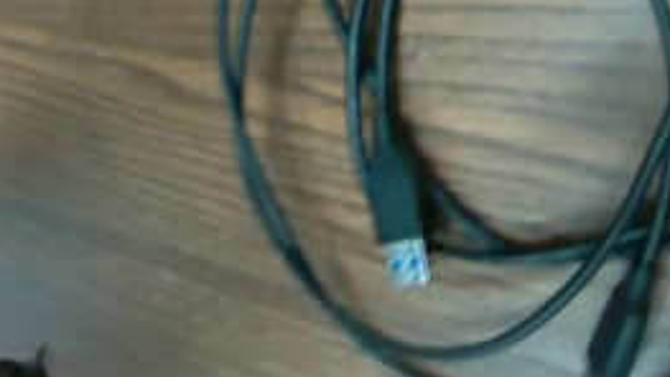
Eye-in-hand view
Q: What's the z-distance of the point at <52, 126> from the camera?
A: roughly 33.9 centimetres
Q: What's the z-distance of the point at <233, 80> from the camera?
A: roughly 27.2 centimetres
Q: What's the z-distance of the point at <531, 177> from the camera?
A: roughly 23.4 centimetres
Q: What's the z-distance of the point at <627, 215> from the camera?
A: roughly 21.2 centimetres
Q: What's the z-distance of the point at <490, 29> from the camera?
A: roughly 23.0 centimetres
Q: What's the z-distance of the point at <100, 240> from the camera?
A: roughly 33.6 centimetres
